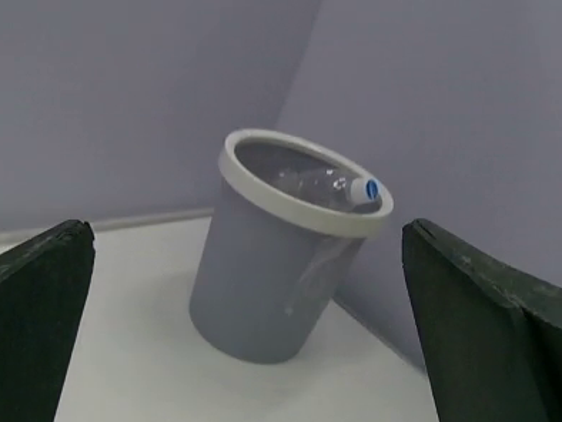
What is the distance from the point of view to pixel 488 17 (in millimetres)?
868

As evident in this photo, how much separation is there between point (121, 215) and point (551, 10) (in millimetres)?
790

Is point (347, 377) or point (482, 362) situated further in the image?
point (347, 377)

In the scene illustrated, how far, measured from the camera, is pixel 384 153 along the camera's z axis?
1023mm

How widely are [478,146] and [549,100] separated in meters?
0.127

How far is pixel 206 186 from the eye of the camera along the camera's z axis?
1.154 m

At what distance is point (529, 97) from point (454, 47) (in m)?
0.151

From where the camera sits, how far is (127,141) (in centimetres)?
94.2

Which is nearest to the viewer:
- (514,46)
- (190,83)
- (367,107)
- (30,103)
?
(30,103)

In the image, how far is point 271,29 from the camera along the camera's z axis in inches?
40.58

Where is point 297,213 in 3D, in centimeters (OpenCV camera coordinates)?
(2.0, 0.2, 68.3)

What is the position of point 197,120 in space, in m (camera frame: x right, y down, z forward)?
(-0.156, -0.170, 1.030)

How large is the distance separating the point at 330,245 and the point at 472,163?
34.1cm

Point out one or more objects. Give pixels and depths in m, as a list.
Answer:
- capped bottle (358,190): 0.861 m
- bin (274,295): 0.759 m

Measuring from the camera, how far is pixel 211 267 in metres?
0.800

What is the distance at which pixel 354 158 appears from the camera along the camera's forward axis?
1.068m

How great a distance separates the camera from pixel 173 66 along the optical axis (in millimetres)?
919

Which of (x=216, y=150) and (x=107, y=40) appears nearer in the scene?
(x=107, y=40)
